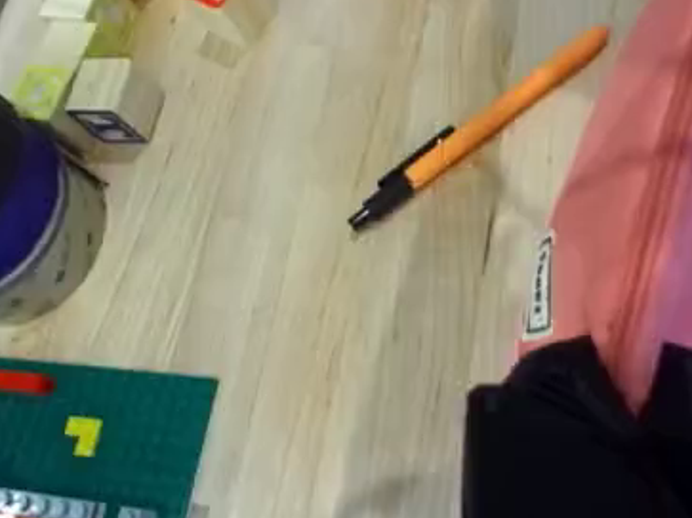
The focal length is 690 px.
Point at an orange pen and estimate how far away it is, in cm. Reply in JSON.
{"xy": [456, 141], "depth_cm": 30.5}
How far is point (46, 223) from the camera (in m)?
0.32
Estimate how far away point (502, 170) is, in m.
0.31
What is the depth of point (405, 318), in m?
0.29
